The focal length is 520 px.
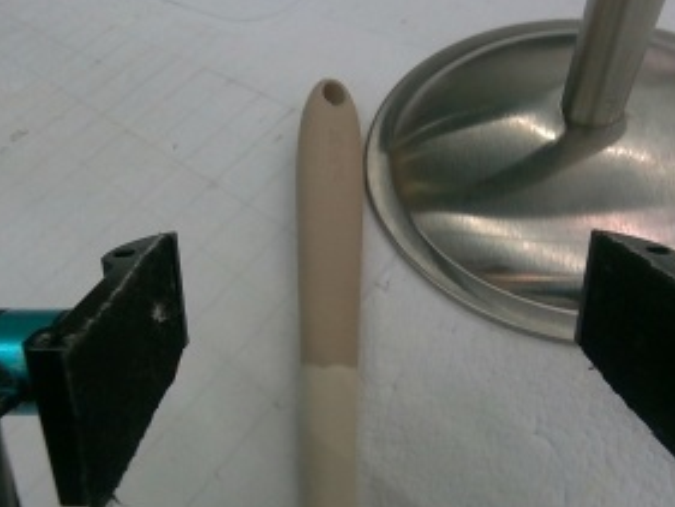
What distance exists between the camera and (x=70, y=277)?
18.5 centimetres

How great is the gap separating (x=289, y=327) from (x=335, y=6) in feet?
0.575

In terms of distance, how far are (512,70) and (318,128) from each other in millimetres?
81

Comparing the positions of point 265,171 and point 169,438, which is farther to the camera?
point 265,171

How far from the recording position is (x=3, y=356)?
0.225ft

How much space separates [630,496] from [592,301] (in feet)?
0.201

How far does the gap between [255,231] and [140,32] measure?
160 mm

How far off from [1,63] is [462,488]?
0.306 m

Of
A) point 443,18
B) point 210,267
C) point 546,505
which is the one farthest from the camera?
point 443,18

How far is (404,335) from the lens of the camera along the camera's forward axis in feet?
0.504

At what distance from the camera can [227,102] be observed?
226 millimetres

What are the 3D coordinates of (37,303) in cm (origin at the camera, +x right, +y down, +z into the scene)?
(-10.5, 1.8, 18.0)

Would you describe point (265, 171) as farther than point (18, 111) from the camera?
No

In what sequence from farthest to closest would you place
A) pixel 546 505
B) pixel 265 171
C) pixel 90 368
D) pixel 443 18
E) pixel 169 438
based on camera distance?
pixel 443 18 → pixel 265 171 → pixel 169 438 → pixel 546 505 → pixel 90 368

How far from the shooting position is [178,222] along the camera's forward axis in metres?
0.191

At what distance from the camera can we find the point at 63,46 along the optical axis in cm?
27.6

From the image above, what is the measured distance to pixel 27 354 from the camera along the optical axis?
0.062m

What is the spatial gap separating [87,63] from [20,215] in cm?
9.9

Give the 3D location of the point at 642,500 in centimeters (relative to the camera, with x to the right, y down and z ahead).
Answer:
(7.0, 5.7, 12.3)

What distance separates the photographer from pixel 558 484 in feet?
0.417

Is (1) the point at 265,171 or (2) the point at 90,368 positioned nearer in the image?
(2) the point at 90,368

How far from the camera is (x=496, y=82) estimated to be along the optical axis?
200mm

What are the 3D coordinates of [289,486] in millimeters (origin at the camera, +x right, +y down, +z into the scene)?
(-12, 60, 135)
